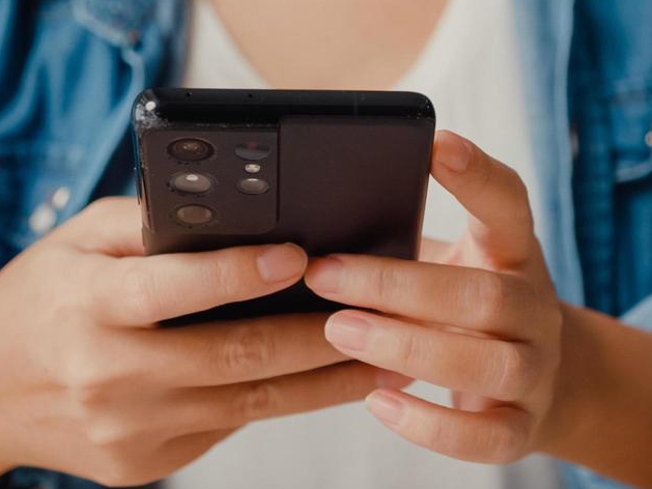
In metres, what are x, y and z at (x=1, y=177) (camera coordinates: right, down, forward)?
(-0.21, -0.04, 0.89)

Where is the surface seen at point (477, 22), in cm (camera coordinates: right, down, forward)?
(10, -15, 93)

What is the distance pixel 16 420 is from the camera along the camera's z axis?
639mm

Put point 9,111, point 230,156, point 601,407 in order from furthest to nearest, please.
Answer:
point 9,111
point 601,407
point 230,156

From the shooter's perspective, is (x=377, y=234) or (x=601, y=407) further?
(x=601, y=407)

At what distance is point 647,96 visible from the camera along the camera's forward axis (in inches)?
36.0

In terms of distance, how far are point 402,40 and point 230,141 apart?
0.51 metres

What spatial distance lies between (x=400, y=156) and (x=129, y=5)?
47 cm

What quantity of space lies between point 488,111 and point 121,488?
36 centimetres

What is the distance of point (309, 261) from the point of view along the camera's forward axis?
1.68 feet

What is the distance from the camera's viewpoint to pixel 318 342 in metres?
0.54

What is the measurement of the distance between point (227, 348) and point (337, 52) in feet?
1.40

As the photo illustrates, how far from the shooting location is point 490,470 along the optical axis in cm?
95

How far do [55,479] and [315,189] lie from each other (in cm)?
37

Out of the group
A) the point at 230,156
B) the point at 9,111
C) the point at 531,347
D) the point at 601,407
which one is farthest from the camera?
the point at 9,111

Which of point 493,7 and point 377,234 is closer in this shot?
point 377,234

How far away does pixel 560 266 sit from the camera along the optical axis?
2.95 ft

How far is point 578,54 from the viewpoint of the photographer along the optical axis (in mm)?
919

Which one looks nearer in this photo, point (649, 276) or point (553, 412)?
point (553, 412)

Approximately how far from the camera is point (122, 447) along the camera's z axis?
60 centimetres

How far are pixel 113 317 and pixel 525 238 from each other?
0.55 ft

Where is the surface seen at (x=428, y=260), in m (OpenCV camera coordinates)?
(0.05, 0.01, 0.61)

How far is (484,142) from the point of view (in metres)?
0.93
